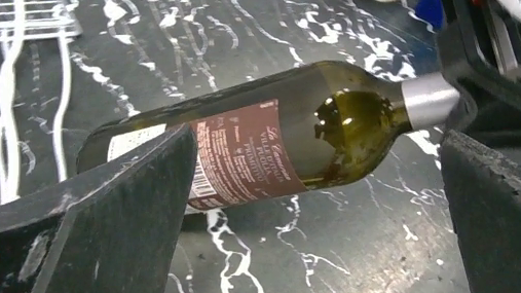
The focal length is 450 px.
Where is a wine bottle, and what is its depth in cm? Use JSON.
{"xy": [298, 131], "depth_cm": 23.2}
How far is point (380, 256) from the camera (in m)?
0.369
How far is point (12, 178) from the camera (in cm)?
32.3
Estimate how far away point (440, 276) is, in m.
0.373
